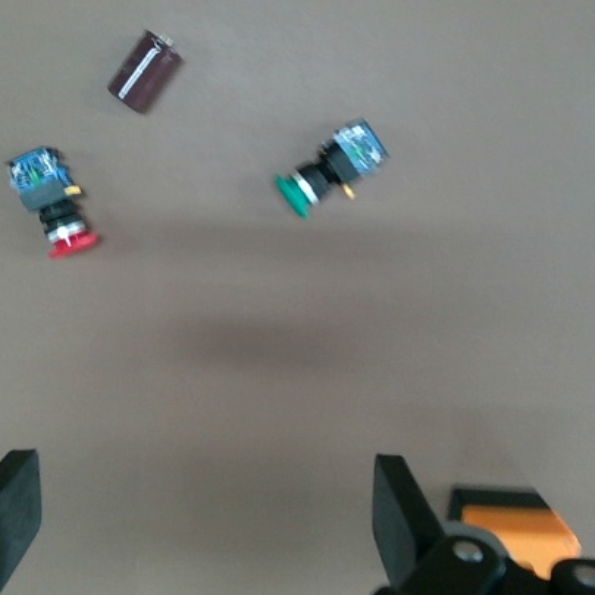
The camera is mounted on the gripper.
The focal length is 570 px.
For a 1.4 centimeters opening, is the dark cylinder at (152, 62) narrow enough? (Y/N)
N
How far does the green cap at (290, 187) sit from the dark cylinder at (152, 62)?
They're about 13.2 centimeters apart.
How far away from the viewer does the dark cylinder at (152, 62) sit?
The camera is 39.9 centimeters from the dark cylinder at (152, 62).
